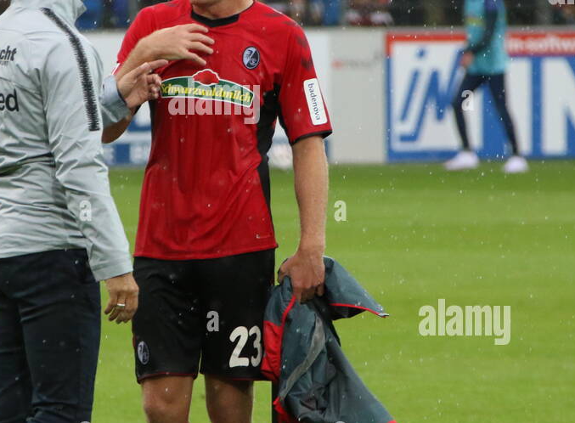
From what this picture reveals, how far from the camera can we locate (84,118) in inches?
195

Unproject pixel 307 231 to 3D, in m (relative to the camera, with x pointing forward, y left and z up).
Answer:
(5.40, -0.06, -0.06)

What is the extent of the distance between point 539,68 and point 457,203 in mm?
4143

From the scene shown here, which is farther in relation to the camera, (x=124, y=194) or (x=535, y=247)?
(x=124, y=194)

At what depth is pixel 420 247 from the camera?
12.8 m

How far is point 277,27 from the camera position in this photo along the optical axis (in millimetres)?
5515

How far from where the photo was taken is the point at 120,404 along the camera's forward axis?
26.1ft

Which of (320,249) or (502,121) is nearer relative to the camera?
(320,249)

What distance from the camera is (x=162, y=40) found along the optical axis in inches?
211

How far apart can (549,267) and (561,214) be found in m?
2.82

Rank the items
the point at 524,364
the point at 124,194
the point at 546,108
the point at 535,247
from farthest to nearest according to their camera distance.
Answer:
the point at 546,108
the point at 124,194
the point at 535,247
the point at 524,364

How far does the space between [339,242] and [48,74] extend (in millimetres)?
8146

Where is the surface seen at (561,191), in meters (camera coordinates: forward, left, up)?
(16.35, -2.61, 0.19)

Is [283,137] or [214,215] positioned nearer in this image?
[214,215]

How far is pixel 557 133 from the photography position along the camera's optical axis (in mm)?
19222

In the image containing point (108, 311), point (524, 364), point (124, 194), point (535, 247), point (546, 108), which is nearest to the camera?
point (108, 311)

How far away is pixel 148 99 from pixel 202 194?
35 cm

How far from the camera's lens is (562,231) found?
1368 cm

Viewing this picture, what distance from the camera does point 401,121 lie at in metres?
18.9

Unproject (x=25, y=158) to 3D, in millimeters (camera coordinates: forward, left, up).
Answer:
(5051, 781, 157)

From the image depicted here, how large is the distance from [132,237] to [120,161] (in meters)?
5.06

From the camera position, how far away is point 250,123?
215 inches

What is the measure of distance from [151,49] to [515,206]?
1021 centimetres
